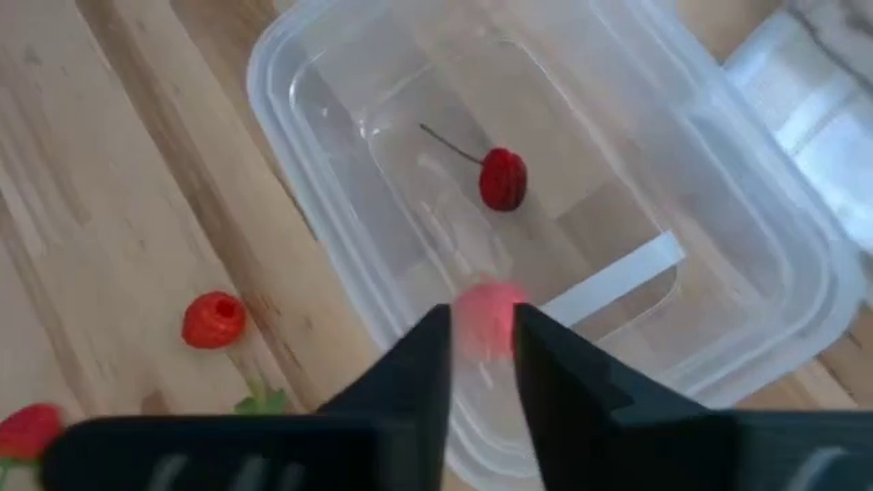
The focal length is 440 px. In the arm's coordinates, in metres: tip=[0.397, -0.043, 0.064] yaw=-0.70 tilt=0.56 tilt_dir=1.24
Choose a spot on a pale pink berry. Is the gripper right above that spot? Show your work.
Pale pink berry: pixel (487, 317)
Where the gripper would land: (509, 320)
Error right in the picture ≈ -0.009 m
Error up in the picture ≈ 0.001 m
Picture right, in the arm's axes = (cos(yaw), sin(yaw)) = (cos(-0.70), sin(-0.70)) = (0.765, -0.644)
Picture up, in the arm's axes = (-sin(yaw), cos(yaw)) = (0.644, 0.765)
Move = error right × picture right + error up × picture up = -0.009 × (0.765, -0.644) + 0.001 × (0.644, 0.765) = (-0.006, 0.007) m
New position = tip + move = (0.397, -0.043) + (-0.006, 0.007) = (0.391, -0.036) m
Distance to move = √((-0.006)² + 0.007²) = 0.009 m
Lined up (within 0.02 m)? 0.009 < 0.02, so yes
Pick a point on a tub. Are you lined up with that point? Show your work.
Tub: pixel (764, 340)
Where the gripper would land: (509, 320)
Error right in the picture ≈ 0.072 m
Error up in the picture ≈ -0.005 m
Picture right, in the arm's axes = (cos(yaw), sin(yaw)) = (cos(-0.70), sin(-0.70)) = (0.765, -0.644)
Picture up, in the arm's axes = (-sin(yaw), cos(yaw)) = (0.644, 0.765)
Move = error right × picture right + error up × picture up = 0.072 × (0.765, -0.644) + (-0.005) × (0.644, 0.765) = (0.052, -0.050) m
New position = tip + move = (0.397, -0.043) + (0.052, -0.050) = (0.449, -0.093) m
Distance to move = √(0.052² + (-0.050)²) = 0.072 m
Lined up (within 0.02 m)? 0.072 ≥ 0.02, so no
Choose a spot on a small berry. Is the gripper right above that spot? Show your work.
Small berry: pixel (216, 318)
Where the gripper would land: (509, 320)
Error right in the picture ≈ -0.121 m
Error up in the picture ≈ 0.000 m
Picture right, in the arm's axes = (cos(yaw), sin(yaw)) = (cos(-0.70), sin(-0.70)) = (0.765, -0.644)
Picture up, in the arm's axes = (-sin(yaw), cos(yaw)) = (0.644, 0.765)
Move = error right × picture right + error up × picture up = -0.121 × (0.765, -0.644) + 0.000 × (0.644, 0.765) = (-0.093, 0.078) m
New position = tip + move = (0.397, -0.043) + (-0.093, 0.078) = (0.304, 0.035) m
Distance to move = √((-0.093)² + 0.078²) = 0.121 m
Lined up (within 0.02 m)? 0.121 ≥ 0.02, so no
